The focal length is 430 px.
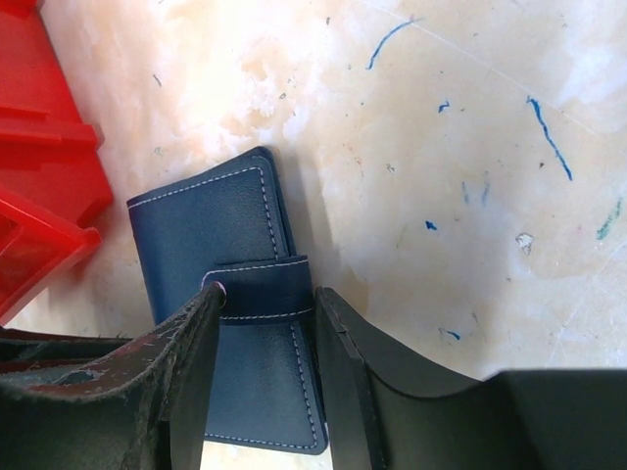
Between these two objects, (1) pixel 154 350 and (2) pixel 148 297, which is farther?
(2) pixel 148 297

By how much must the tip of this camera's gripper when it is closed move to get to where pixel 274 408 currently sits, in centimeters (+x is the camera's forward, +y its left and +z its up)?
(0.6, -0.1, -4.2)

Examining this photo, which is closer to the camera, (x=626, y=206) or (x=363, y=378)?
(x=363, y=378)

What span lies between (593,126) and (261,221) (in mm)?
100

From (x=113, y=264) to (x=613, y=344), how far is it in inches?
8.03

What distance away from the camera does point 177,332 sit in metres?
0.098

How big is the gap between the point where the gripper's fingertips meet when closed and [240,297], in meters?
0.011

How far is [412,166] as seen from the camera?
0.135 meters

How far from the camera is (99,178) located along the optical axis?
200 mm

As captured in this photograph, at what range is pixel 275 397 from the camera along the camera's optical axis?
15.3 centimetres

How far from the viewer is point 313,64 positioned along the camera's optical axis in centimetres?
14.6

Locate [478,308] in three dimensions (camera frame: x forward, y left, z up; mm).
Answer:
(130, -49, -22)

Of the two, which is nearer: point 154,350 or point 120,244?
point 154,350

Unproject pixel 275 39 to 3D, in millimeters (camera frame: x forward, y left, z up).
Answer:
(153, 14, 71)

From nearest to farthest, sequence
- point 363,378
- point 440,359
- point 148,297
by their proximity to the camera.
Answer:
1. point 363,378
2. point 440,359
3. point 148,297

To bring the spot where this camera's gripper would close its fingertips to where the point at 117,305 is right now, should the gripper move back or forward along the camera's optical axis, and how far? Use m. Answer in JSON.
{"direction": "forward", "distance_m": 0.063}

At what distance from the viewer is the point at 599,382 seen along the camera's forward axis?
3.5 centimetres

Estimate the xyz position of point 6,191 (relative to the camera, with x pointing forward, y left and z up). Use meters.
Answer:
(0.151, 0.117, 0.017)

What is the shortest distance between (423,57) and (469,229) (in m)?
0.053

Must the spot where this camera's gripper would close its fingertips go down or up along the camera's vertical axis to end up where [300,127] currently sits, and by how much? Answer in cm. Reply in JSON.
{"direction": "up", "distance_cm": 6.0}

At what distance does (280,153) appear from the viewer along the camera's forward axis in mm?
156

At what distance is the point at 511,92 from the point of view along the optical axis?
0.120 m

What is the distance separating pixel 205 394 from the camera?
11.5 cm

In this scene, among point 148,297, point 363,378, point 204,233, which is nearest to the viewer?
point 363,378

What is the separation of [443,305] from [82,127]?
177 millimetres

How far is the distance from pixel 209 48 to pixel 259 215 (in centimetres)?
7.4
